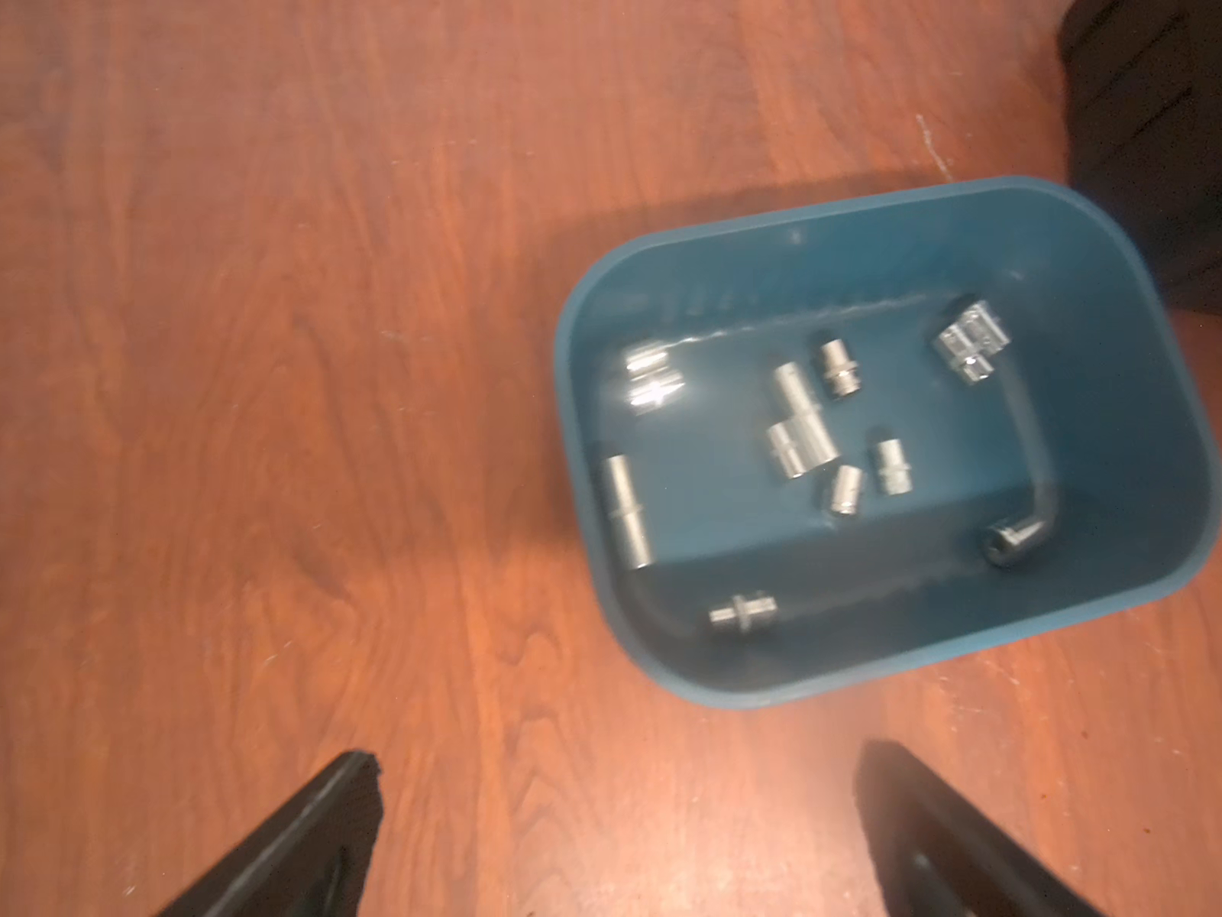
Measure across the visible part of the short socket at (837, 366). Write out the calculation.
Physical size ~ 2.7 cm
Edge pixels: (826, 342), (851, 393)
Size in the image = sqrt((851 - 826)**2 + (393 - 342)**2) = 57 px
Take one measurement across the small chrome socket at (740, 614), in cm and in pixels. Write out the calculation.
Physical size ~ 3.0 cm
Edge pixels: (708, 618), (777, 610)
Size in the image = sqrt((777 - 708)**2 + (618 - 610)**2) = 69 px
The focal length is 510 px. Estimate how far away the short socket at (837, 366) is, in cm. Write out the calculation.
Depth = focal length * physical size / size in the image = 510 * 2.7 / 57 = 24.2 cm
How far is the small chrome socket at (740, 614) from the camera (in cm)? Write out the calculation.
Depth = focal length * physical size / size in the image = 510 * 3.0 / 69 = 22.2 cm
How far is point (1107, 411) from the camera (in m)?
0.23
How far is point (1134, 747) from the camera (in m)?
0.24
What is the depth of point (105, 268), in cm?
25.0
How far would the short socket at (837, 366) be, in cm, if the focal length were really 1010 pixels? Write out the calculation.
Depth = focal length * physical size / size in the image = 1010 * 2.7 / 57 = 47.8 cm
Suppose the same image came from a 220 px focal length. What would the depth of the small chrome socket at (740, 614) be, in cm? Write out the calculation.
Depth = focal length * physical size / size in the image = 220 * 3.0 / 69 = 9.6 cm
